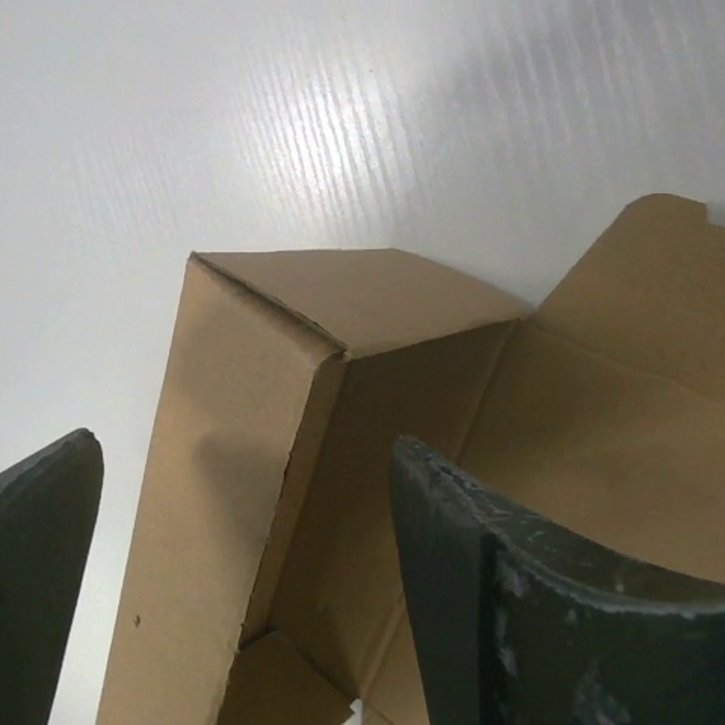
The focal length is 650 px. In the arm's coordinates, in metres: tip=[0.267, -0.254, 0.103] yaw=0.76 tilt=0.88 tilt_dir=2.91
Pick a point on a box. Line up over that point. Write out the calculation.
Box: at (665, 407)
Spot straight below the gripper: (246, 441)
Error right in the picture ≈ 0.078 m
Error up in the picture ≈ 0.001 m
Picture right, in the arm's axes = (cos(yaw), sin(yaw)) = (cos(0.76), sin(0.76)) = (0.725, 0.689)
Picture up, in the arm's axes = (-sin(yaw), cos(yaw)) = (-0.689, 0.725)
Move = error right × picture right + error up × picture up = 0.078 × (0.725, 0.689) + 0.001 × (-0.689, 0.725) = (0.056, 0.054) m
New position = tip + move = (0.267, -0.254) + (0.056, 0.054) = (0.323, -0.200) m
Distance to move = √(0.056² + 0.054²) = 0.078 m
Lined up to begin with (within 0.02 m)? 0.078 ≥ 0.02, so no
